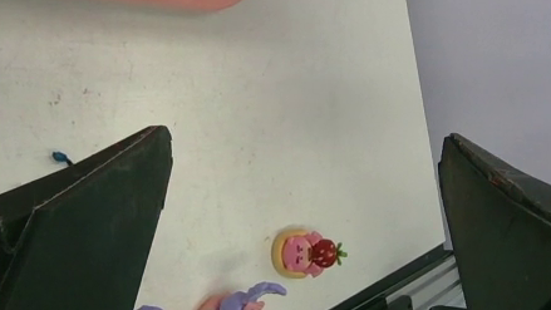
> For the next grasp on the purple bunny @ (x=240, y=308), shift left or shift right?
left
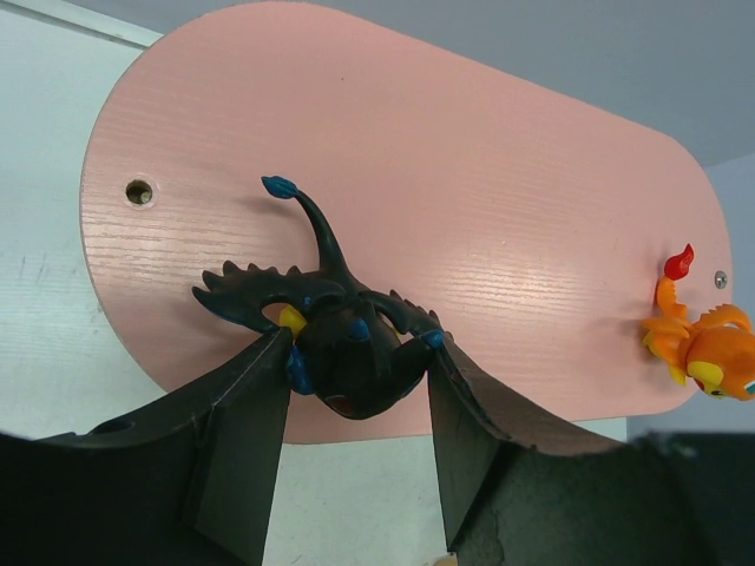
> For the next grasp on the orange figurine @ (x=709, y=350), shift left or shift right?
right
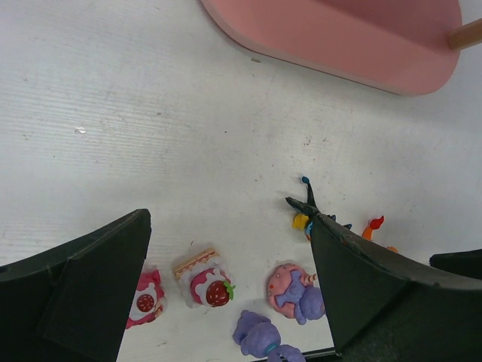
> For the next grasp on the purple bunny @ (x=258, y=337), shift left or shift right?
right
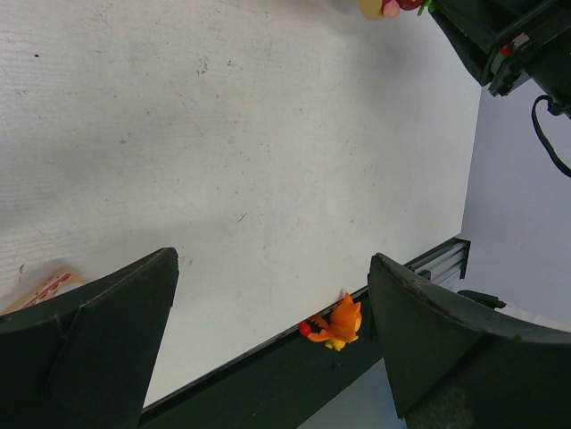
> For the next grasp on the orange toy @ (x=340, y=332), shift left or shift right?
right
